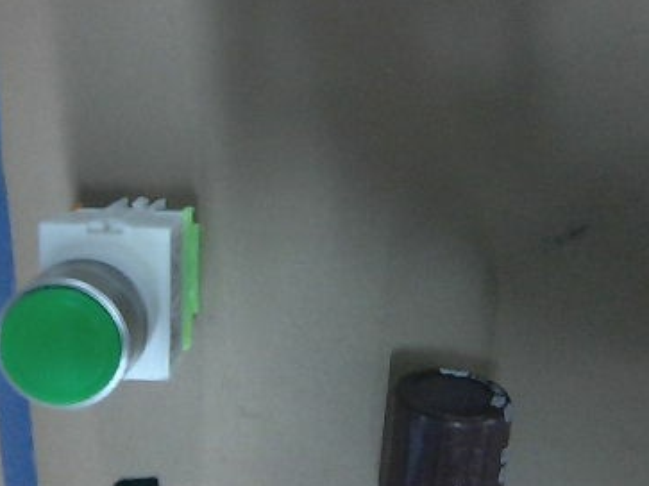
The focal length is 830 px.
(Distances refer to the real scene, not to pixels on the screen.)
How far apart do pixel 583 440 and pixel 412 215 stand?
0.078m

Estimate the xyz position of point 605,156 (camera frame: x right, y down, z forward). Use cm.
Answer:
(7.1, -2.2, 20.8)

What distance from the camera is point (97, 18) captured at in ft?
0.674

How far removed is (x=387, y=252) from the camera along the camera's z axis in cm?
21.7

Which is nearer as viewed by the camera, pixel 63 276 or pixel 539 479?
pixel 63 276

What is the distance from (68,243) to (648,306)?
146 millimetres

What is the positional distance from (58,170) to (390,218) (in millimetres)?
87

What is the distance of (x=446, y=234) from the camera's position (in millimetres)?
215

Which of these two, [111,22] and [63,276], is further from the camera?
[111,22]

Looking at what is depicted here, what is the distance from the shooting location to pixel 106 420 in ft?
0.761

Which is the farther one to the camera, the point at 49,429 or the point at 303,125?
the point at 49,429

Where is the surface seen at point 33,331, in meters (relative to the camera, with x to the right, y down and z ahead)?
(-0.056, 0.017, 0.162)

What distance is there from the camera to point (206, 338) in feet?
0.737

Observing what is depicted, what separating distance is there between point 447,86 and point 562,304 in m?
0.065

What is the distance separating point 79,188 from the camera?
8.52 inches

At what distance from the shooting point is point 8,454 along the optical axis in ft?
0.773

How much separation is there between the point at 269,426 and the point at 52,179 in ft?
0.288

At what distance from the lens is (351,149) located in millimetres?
210

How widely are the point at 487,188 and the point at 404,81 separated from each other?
35 mm

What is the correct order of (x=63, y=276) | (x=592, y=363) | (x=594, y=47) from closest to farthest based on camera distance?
(x=63, y=276) → (x=594, y=47) → (x=592, y=363)

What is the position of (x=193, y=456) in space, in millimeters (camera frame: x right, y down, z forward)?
(-36, 59, 233)

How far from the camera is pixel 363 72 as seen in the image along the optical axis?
0.205m

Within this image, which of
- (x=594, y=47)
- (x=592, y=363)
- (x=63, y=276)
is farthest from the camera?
(x=592, y=363)
